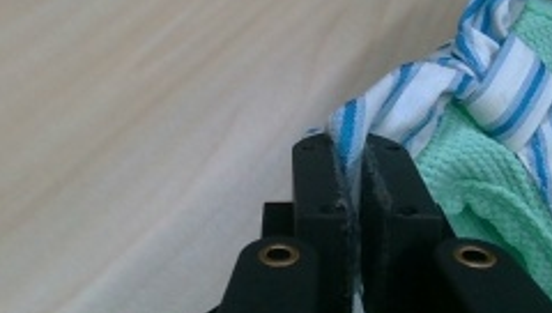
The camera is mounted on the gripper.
[INFO] the surface at [21, 93] z distance from camera: 21 cm
[INFO] Euclidean distance the surface at [21, 93] to the surface at [392, 118]: 17 cm
[INFO] closest to lens, the surface at [198, 90] or the surface at [392, 118]: the surface at [392, 118]
[INFO] the surface at [201, 146] or the surface at [139, 309] farther away: the surface at [201, 146]
[INFO] the surface at [254, 217] range from camera: 19 cm
[INFO] the surface at [106, 205] z distance from camera: 18 cm
